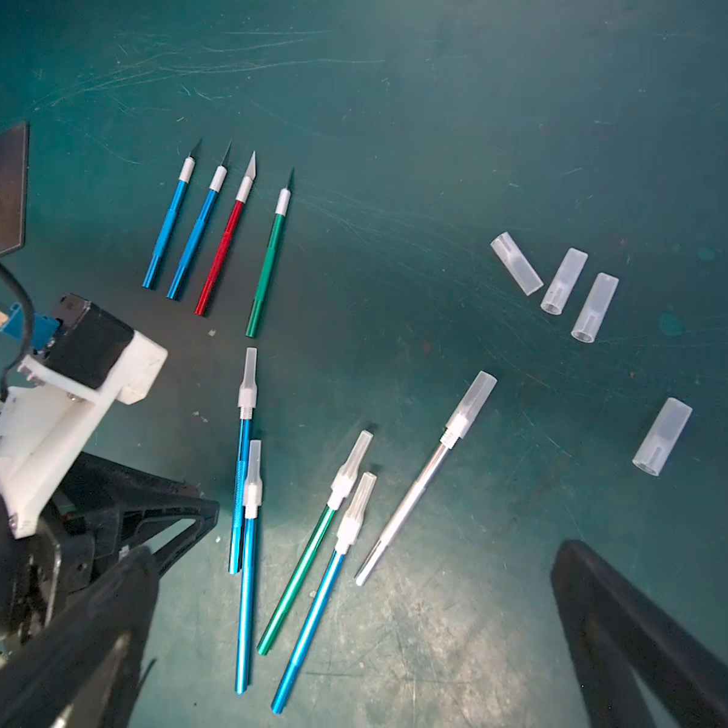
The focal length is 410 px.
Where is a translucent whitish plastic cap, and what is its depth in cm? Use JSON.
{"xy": [659, 441], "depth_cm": 22.9}
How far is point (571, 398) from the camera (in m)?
0.246
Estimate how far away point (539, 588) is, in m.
0.229
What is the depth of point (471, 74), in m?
0.314
